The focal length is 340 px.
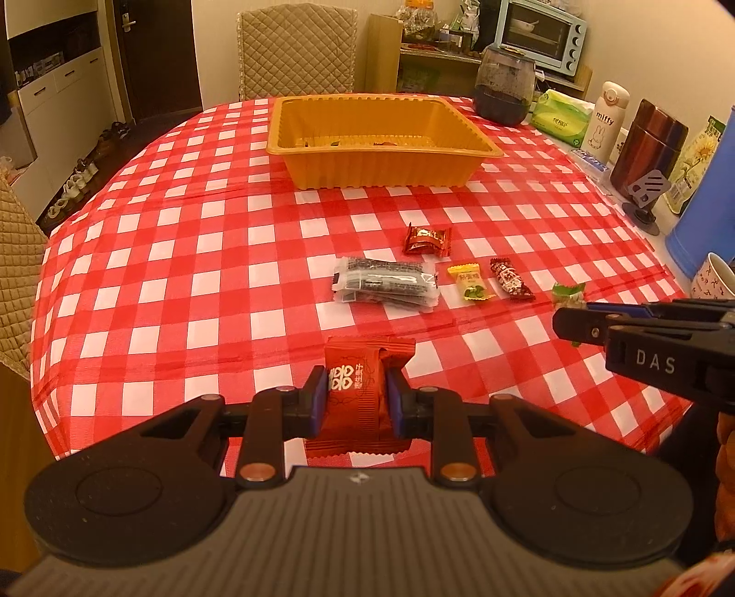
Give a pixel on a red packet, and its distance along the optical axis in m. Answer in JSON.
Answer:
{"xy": [361, 403], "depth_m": 0.130}

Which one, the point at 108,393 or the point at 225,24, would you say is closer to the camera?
the point at 108,393

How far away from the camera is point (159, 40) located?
76.95 inches

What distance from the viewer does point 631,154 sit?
0.45 meters

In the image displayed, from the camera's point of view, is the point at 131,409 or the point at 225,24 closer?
the point at 131,409

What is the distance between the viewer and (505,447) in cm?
7.3

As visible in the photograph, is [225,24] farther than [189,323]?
Yes

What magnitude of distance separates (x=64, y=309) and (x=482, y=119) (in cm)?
77.0

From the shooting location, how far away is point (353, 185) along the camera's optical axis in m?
0.39

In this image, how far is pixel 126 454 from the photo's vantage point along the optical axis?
5.6 centimetres

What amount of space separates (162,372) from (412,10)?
4.638 ft

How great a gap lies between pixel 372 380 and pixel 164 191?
1.290 feet

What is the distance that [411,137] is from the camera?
0.51 m

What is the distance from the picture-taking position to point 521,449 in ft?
0.21

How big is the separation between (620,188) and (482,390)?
55.5cm

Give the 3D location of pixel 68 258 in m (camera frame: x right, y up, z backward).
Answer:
(-0.358, 0.039, -0.310)

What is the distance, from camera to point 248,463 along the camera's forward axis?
0.204 feet

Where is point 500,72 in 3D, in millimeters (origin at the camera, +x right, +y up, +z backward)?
(282, 432, -536)
